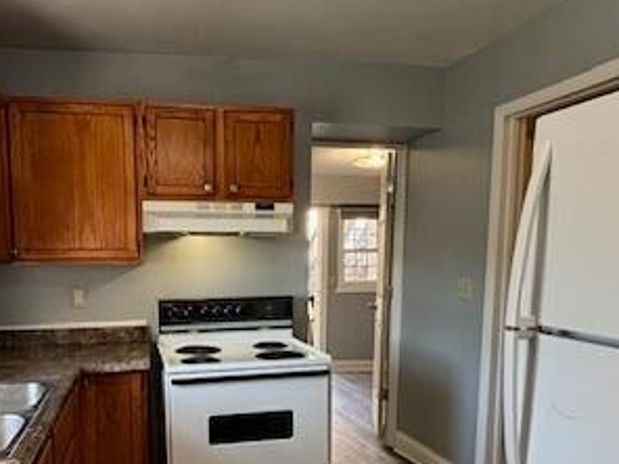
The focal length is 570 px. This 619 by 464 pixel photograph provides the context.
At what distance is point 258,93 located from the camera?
3296 millimetres

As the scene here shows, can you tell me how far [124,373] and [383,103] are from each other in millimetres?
2108

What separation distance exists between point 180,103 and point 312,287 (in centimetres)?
376

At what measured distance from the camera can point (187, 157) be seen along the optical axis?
112 inches

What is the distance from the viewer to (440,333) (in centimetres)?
345

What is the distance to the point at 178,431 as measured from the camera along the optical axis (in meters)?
2.31

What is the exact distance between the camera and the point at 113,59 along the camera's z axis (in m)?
3.07

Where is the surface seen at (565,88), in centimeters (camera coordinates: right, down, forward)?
(104, -56, 267)

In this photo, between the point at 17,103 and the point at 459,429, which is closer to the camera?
the point at 17,103

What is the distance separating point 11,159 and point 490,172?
2333mm

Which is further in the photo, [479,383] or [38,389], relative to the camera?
[479,383]

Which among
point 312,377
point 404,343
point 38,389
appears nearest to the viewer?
point 38,389

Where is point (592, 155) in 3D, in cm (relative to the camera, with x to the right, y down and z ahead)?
(58, -14, 133)

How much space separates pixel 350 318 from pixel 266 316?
348cm

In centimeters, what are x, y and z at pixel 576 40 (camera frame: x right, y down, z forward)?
(107, -75, 268)

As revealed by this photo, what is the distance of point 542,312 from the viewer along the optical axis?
1.42m

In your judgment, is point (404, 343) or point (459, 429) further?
point (404, 343)

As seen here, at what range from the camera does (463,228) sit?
3.32 m

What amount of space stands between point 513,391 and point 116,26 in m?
2.35

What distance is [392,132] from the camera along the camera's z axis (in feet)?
12.1

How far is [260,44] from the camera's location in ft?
10.2

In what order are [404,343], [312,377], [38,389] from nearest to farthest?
[38,389], [312,377], [404,343]

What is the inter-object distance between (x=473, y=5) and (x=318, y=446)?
203 cm
